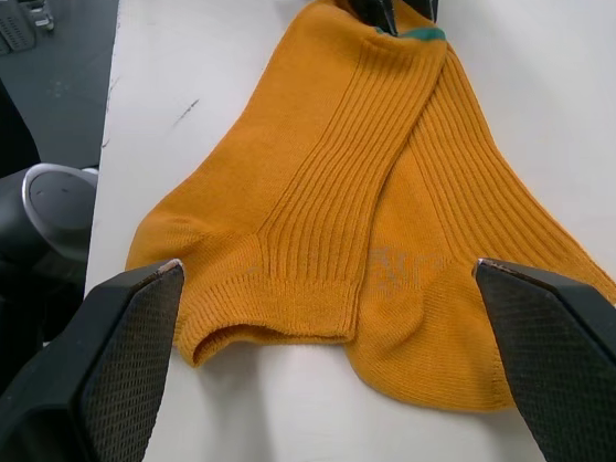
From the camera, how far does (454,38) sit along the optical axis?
22.8cm

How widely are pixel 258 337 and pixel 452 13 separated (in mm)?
208

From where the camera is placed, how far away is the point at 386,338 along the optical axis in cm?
13.8

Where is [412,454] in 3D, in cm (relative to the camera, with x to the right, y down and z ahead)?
(3.1, 6.6, 12.7)

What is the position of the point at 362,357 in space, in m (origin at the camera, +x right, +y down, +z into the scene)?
(0.017, 0.041, 0.138)

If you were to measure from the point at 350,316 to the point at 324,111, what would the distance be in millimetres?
100

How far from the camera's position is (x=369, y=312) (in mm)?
142

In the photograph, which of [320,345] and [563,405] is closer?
[563,405]

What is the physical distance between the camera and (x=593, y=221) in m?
0.166

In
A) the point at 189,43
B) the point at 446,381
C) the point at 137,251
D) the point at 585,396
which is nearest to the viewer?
the point at 585,396

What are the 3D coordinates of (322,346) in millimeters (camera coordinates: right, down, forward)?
(5, 39, 145)

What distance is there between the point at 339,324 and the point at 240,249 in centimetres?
4.6

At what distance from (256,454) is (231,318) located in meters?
0.042

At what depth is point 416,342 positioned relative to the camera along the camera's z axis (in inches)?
5.45

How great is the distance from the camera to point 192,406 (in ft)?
0.448

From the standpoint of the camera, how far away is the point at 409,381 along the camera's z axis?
0.440ft

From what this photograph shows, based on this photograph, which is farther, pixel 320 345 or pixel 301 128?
pixel 301 128

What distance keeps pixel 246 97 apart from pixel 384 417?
157mm

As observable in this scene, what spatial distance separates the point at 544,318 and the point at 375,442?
0.074 m

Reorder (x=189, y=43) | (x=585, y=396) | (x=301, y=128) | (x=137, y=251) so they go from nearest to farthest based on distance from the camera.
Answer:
(x=585, y=396)
(x=137, y=251)
(x=301, y=128)
(x=189, y=43)

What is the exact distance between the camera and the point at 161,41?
9.52 inches

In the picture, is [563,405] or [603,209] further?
[603,209]

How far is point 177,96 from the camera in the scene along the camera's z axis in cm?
21.6
